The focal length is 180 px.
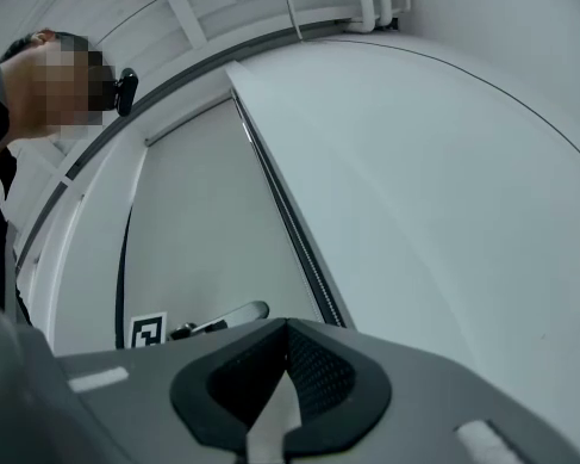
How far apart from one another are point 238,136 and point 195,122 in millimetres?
485

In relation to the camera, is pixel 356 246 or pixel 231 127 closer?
pixel 356 246

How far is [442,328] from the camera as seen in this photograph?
5.10 inches

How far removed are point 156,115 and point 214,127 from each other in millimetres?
550

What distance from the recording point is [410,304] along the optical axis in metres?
0.149

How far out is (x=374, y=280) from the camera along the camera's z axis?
168 mm

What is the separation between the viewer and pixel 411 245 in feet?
0.572

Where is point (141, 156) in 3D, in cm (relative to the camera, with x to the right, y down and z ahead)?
(-97.5, -49.6, 93.5)

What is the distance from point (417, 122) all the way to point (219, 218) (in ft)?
1.911

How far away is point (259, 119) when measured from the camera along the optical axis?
0.364 meters

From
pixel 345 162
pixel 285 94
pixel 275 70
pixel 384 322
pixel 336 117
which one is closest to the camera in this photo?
pixel 384 322

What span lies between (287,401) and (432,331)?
0.342m

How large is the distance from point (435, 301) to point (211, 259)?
0.529 meters

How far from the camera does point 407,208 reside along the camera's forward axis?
0.636 feet

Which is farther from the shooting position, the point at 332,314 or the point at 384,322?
the point at 332,314

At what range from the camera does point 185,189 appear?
0.690 m

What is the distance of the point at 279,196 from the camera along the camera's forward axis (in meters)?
0.546

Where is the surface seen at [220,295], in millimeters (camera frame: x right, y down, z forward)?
(-187, 171, 455)

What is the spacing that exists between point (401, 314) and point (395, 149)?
231 millimetres

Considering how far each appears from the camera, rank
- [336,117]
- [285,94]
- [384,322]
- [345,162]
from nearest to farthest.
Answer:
[384,322] < [345,162] < [336,117] < [285,94]

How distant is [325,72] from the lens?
0.449 m

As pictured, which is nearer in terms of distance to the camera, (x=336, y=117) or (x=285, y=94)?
(x=336, y=117)

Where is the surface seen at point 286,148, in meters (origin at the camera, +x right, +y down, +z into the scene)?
(-0.006, -0.143, 0.292)
